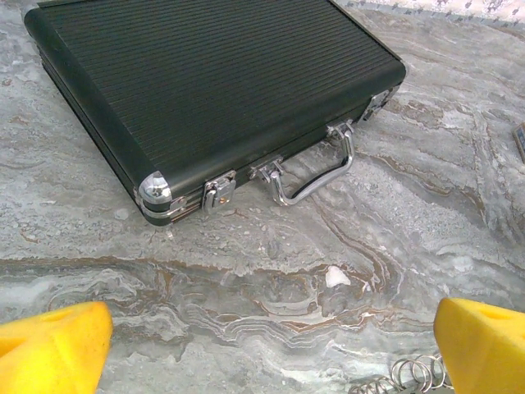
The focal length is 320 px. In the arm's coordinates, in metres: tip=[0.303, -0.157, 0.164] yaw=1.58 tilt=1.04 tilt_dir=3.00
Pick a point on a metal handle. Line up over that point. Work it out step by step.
Metal handle: pixel (271, 176)
Going straight down, the gripper lands at: (216, 366)
Error right in the picture: about 0.029 m
Error up in the picture: about 0.138 m
Picture right, in the arm's axes = (cos(yaw), sin(yaw)) = (cos(1.58), sin(1.58)) = (-0.009, 1.000)
Picture up, in the arm's axes = (-sin(yaw), cos(yaw)) = (-1.000, -0.009)
Move = error right * picture right + error up * picture up = 0.029 * (-0.009, 1.000) + 0.138 * (-1.000, -0.009) = (-0.138, 0.028) m
Target = tip + move = (0.303, -0.157) + (-0.138, 0.028) = (0.165, -0.129) m
Distance to move = sqrt((-0.138)^2 + 0.028^2) = 0.141 m
Already lined up (within 0.02 m)? 0.141 >= 0.02, so no
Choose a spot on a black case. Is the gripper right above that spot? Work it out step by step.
Black case: pixel (194, 93)
Going straight down, the gripper lands at: (216, 366)
Error right in the picture: about -0.040 m
Error up in the picture: about 0.176 m
Picture right, in the arm's axes = (cos(yaw), sin(yaw)) = (cos(1.58), sin(1.58)) = (-0.009, 1.000)
Picture up, in the arm's axes = (-sin(yaw), cos(yaw)) = (-1.000, -0.009)
Move = error right * picture right + error up * picture up = -0.040 * (-0.009, 1.000) + 0.176 * (-1.000, -0.009) = (-0.176, -0.042) m
Target = tip + move = (0.303, -0.157) + (-0.176, -0.042) = (0.127, -0.199) m
Distance to move = sqrt((-0.176)^2 + (-0.042)^2) = 0.181 m
Lined up (within 0.02 m)? 0.181 >= 0.02, so no
